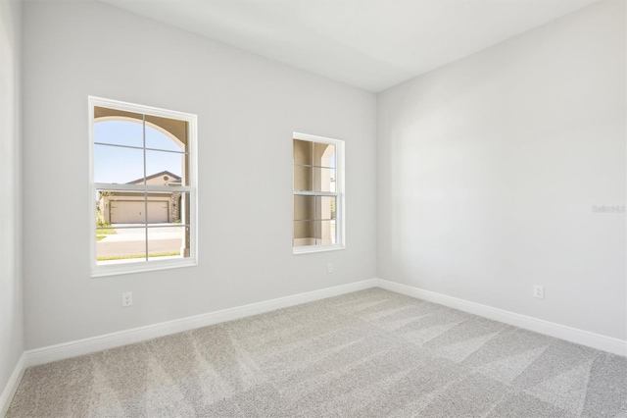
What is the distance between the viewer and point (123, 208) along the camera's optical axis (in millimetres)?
2730

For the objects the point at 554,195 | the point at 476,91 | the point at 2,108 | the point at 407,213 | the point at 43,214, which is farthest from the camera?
the point at 407,213

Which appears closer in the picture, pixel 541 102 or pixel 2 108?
pixel 2 108

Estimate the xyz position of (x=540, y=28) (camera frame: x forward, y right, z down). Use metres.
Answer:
(2.82, 2.14, -1.70)

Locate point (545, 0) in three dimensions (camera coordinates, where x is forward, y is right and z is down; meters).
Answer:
(2.47, 1.92, -1.72)

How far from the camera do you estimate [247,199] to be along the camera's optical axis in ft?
10.8

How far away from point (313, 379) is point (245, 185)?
2.01m

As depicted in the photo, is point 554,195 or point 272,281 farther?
point 272,281

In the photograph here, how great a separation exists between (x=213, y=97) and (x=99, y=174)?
127 cm

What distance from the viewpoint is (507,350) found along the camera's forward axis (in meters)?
2.47

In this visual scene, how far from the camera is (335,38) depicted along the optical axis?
9.99ft

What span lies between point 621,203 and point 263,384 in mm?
3092

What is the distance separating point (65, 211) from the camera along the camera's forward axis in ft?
7.78

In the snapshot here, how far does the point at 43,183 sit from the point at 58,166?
0.17m

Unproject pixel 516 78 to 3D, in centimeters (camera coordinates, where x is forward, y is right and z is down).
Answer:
(299, 203, -131)

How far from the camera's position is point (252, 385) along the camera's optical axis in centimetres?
201

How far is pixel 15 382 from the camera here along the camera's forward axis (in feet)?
6.48

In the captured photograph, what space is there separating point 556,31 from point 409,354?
3.15 metres

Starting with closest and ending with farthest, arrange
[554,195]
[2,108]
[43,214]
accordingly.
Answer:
[2,108] < [43,214] < [554,195]

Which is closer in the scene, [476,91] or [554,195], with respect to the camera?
[554,195]

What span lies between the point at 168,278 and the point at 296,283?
57.5 inches

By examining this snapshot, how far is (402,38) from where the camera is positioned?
120 inches

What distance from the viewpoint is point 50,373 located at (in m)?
2.15
